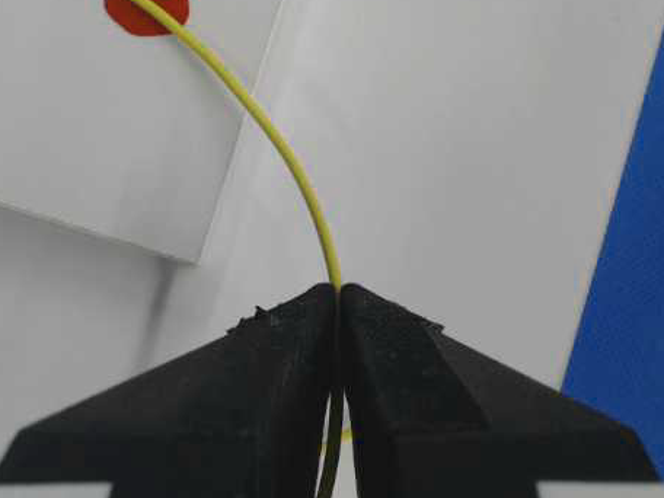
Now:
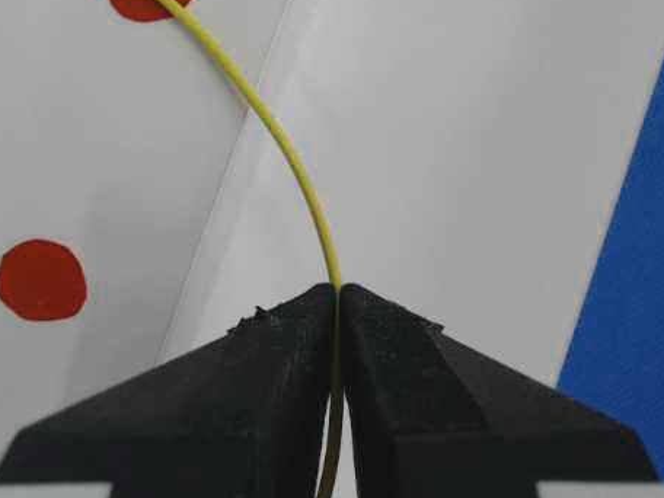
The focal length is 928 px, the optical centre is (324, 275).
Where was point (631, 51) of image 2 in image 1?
out of view
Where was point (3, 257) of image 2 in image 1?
out of view
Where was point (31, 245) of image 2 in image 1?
out of view
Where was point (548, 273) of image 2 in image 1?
[618, 17]
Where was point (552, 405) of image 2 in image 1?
on the gripper
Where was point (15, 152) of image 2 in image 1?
out of view
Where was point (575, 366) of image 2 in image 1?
[648, 115]
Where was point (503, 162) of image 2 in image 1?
out of view
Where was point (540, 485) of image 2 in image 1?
on the gripper
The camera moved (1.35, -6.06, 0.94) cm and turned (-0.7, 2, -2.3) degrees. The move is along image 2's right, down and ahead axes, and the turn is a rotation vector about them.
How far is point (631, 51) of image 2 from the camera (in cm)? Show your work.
Same point in image 1: out of view, so can't triangulate
Depth ≈ 21.3 cm
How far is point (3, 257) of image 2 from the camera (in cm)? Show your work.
Same point in image 1: out of view, so can't triangulate
Depth ≈ 17.3 cm
